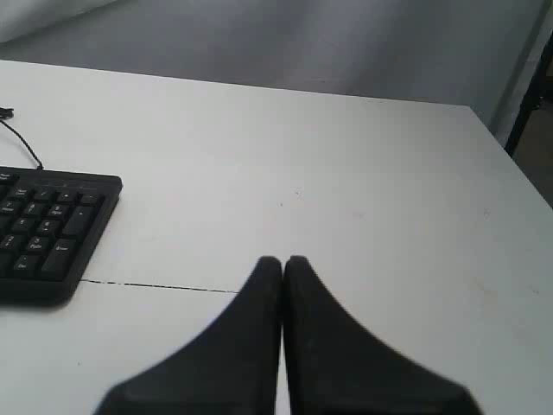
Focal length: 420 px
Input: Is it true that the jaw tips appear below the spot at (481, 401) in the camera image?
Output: No.
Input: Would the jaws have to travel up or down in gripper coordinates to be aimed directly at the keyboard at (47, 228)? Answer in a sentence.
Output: Move down.
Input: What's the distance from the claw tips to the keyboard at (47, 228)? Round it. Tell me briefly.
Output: Estimated at 11 in.
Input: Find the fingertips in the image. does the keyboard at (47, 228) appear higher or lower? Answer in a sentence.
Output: The keyboard at (47, 228) is higher in the image.
